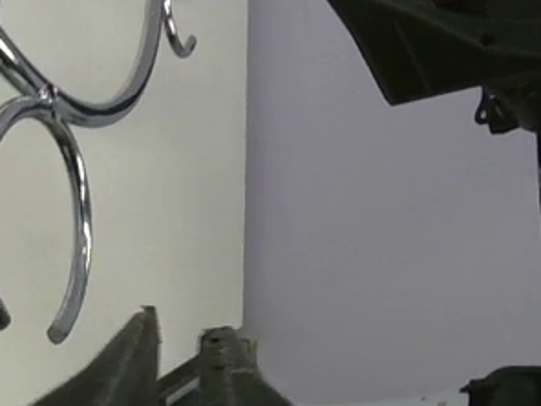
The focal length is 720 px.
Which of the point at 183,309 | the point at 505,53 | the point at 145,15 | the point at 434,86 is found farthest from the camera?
the point at 183,309

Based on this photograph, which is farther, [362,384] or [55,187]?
[362,384]

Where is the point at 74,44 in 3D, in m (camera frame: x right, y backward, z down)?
(-0.164, -0.592, -0.131)

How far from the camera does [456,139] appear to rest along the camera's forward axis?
3.189 ft

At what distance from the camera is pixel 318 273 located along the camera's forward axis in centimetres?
103.2

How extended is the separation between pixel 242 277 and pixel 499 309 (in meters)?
0.355

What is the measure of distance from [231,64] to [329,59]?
0.143 m

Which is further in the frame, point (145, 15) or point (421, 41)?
point (145, 15)

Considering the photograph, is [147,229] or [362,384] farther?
[362,384]

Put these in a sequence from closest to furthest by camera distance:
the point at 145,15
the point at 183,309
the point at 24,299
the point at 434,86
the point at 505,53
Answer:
the point at 505,53 → the point at 434,86 → the point at 24,299 → the point at 145,15 → the point at 183,309

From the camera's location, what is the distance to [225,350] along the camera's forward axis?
4.87 inches

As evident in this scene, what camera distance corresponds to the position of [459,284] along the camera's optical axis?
978 millimetres

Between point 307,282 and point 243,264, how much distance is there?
9.8 centimetres

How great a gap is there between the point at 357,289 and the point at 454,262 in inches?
5.37

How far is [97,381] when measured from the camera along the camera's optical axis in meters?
0.103

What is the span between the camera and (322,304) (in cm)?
103.5

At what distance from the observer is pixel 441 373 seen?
98.9 cm

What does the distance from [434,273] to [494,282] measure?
0.077m

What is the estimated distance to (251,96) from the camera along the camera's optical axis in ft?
3.417

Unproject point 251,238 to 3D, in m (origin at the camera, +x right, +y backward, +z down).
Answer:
(-0.030, -1.054, 0.053)

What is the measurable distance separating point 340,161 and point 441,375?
1.065 feet

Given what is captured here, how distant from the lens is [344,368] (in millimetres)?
1031

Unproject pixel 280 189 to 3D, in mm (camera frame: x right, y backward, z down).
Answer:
(13, -1038, -19)
